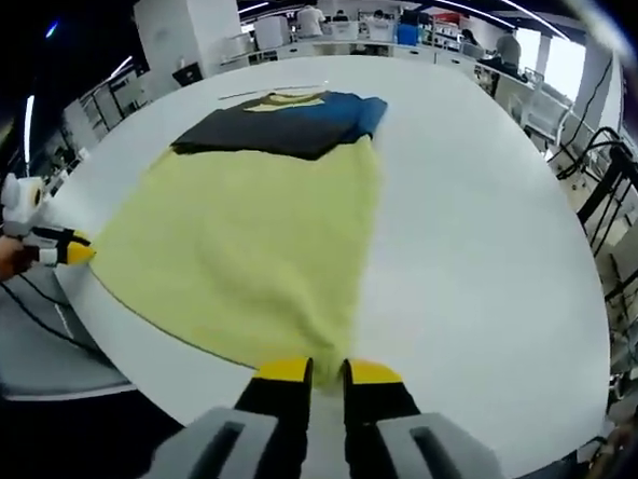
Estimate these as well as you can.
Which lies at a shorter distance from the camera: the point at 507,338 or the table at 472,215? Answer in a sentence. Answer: When the point at 507,338 and the table at 472,215 are compared by distance to the camera, the closer is the point at 507,338.
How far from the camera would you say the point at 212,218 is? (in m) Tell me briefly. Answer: The point at 212,218 is at a depth of 0.195 metres.
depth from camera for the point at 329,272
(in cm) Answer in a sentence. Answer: The point at 329,272 lies at roughly 14.8 centimetres from the camera.
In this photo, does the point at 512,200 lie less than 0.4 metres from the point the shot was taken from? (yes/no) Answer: yes
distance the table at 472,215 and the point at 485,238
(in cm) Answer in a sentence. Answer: The real-world distance between the table at 472,215 and the point at 485,238 is approximately 2.6 centimetres.
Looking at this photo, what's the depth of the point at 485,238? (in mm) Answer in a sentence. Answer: In camera coordinates, the point at 485,238 has a depth of 150 millimetres.
